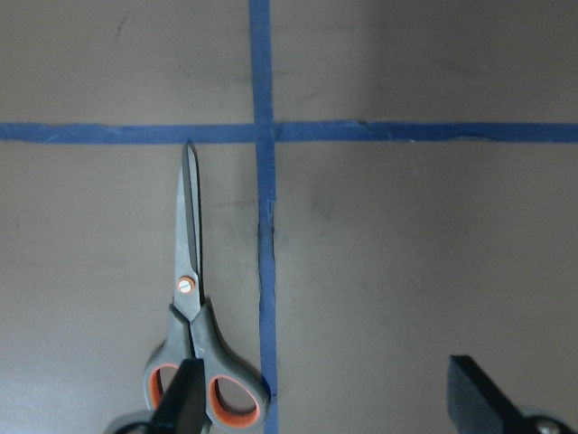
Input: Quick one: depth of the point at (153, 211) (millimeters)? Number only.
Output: 239
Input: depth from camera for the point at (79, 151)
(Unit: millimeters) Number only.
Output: 230
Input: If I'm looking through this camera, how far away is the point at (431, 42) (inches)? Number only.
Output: 8.0
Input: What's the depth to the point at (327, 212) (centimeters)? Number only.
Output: 23.4
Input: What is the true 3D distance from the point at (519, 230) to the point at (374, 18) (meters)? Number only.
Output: 0.138
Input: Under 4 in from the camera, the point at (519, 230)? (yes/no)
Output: no
